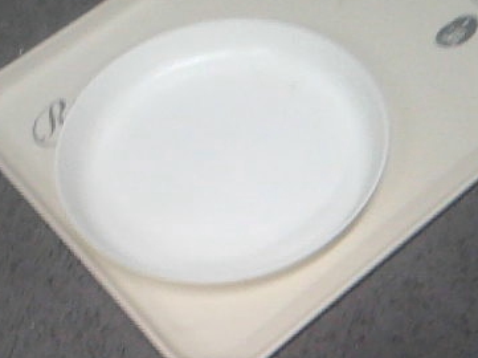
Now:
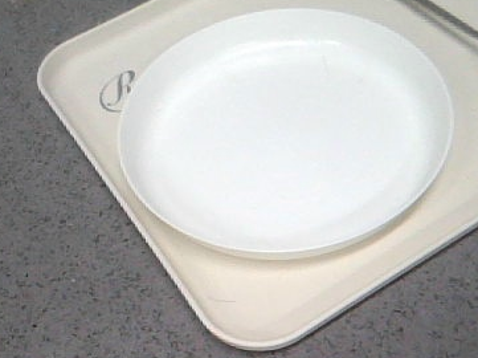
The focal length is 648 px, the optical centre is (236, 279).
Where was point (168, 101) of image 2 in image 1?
[106, 128]
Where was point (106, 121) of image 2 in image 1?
[42, 156]
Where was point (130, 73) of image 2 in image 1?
[60, 103]
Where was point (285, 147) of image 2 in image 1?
[228, 164]
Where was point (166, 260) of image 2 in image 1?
[123, 296]
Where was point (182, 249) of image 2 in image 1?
[136, 283]
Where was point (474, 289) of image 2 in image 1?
[428, 288]
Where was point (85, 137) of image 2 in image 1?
[26, 174]
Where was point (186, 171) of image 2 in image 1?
[132, 200]
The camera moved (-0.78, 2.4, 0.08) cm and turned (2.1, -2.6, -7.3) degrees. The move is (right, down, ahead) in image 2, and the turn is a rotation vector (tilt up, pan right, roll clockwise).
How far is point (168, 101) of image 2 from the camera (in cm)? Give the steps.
In image 1: (106, 128)
Lens distortion: small
With the camera's turn undone = (106, 128) rotated by (-2.1, 2.6, 7.3) degrees = (156, 141)
Shift in y = 141 - 101 = 40 px
Pixels from centre = 141 - 279 = -138 px
Depth = (focal length * move down - pixels from centre * move ahead) / shift = (648 * 2.4 - (-138) * 0.08) / 40 = (1555.2 - (-11.04)) / 40 = 1566.24 / 40 = 39.2 cm
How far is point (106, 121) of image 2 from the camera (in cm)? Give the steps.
In image 1: (42, 156)
Lens distortion: small
With the camera's turn undone = (42, 156) rotated by (-2.1, 2.6, 7.3) degrees = (90, 160)
Shift in y = 160 - 121 = 39 px
Pixels from centre = 160 - 279 = -119 px
Depth = (focal length * move down - pixels from centre * move ahead) / shift = (648 * 2.4 - (-119) * 0.08) / 39 = (1555.2 - (-9.52)) / 39 = 1564.72 / 39 = 40.1 cm
